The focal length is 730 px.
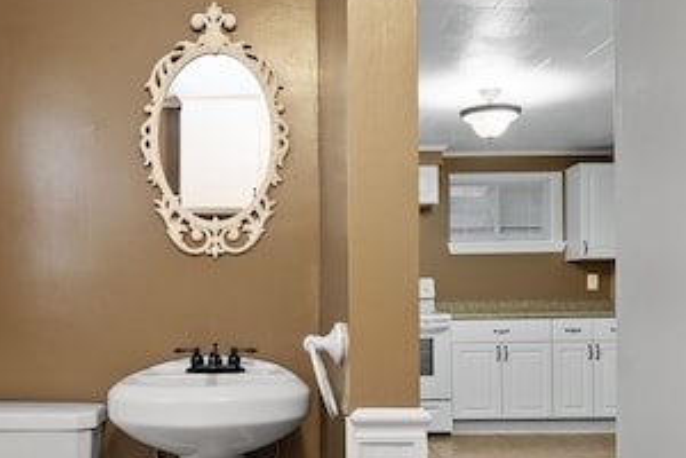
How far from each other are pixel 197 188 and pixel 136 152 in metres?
0.22

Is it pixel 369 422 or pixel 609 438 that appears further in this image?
pixel 609 438

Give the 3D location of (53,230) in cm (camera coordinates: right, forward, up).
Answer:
(-87, 210, 0)

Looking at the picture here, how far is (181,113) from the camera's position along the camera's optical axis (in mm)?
2162

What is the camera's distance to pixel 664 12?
2.00m

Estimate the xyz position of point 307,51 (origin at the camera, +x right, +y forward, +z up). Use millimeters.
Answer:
(-115, 2209, 531)

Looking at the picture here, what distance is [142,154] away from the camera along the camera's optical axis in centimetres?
215

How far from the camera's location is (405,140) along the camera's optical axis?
1.36 meters

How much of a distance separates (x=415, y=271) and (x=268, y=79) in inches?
41.3

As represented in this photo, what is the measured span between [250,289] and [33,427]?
0.72 metres

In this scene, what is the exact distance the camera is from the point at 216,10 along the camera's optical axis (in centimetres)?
217

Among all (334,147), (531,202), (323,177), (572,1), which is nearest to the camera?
(334,147)

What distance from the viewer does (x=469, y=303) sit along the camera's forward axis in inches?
248

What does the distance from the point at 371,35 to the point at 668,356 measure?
119 centimetres

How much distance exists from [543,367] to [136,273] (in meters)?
4.30

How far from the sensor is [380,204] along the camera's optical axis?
1347 millimetres

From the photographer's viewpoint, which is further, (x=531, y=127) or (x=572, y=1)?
(x=531, y=127)

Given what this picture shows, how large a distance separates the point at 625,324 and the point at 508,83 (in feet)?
7.91

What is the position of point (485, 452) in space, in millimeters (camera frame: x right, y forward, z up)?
(953, 5071, -1527)

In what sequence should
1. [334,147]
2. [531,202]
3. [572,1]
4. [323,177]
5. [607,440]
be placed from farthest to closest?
[531,202] > [607,440] > [572,1] > [323,177] > [334,147]

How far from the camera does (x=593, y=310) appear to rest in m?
6.12

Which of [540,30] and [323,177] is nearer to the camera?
[323,177]

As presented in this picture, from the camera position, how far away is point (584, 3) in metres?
3.23
